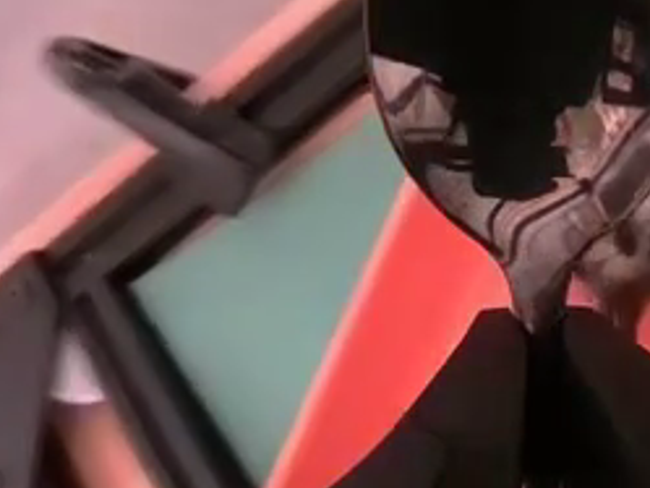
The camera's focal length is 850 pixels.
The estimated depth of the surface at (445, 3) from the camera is 9.3 centimetres.
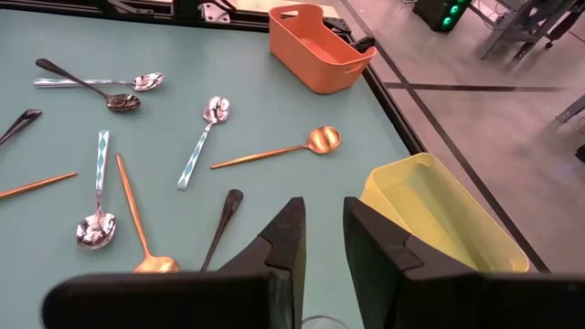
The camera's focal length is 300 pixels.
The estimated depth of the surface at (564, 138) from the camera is 238.9 centimetres.
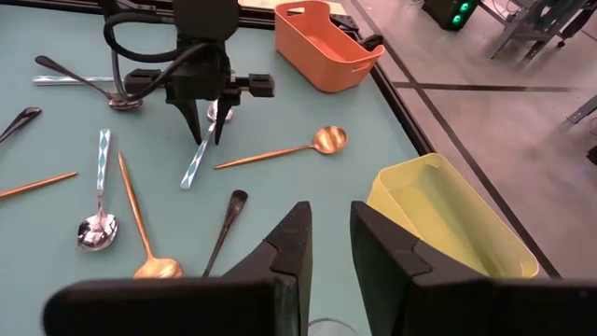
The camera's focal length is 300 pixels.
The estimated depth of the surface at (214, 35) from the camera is 29.0 centimetres.
